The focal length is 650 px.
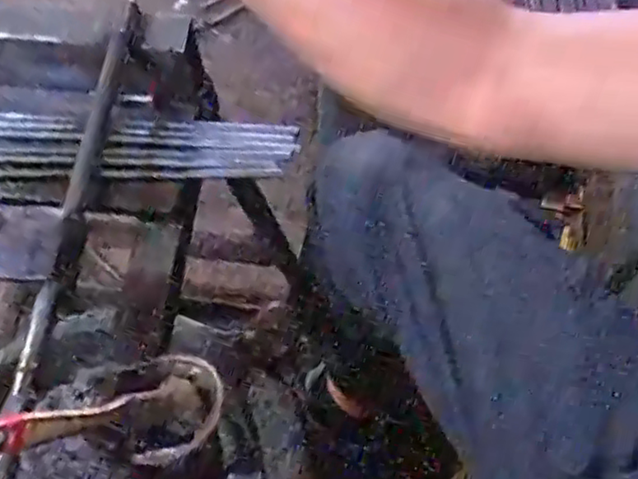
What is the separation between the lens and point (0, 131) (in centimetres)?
57.8

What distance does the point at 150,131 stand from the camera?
583 mm

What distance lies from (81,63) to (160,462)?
34.9cm

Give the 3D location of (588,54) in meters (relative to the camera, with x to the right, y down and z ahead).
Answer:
(0.133, -0.090, 0.323)

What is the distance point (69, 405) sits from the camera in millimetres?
427

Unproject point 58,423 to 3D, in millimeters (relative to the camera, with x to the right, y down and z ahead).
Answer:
(-155, 110, 386)

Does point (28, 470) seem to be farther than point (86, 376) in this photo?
No

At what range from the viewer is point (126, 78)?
23.15 inches

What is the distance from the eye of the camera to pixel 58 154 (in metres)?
0.577

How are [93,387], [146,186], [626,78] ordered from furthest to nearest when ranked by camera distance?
[146,186]
[93,387]
[626,78]

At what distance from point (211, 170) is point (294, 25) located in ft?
0.738

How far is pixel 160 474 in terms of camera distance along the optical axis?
42.8 cm

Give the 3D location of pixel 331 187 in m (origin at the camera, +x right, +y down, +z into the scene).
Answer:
(0.011, -0.042, 0.545)

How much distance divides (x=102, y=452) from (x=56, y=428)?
0.045 metres

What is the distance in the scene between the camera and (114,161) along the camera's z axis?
569 mm

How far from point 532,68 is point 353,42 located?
9.6 centimetres

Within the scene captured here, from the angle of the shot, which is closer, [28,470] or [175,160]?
[28,470]

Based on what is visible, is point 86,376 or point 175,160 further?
point 175,160

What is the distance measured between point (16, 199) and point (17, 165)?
1.26 inches

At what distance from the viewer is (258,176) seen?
22.41 inches

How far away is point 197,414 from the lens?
1.486 feet

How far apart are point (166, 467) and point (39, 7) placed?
1.237ft

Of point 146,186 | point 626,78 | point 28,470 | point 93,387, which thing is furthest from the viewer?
point 146,186
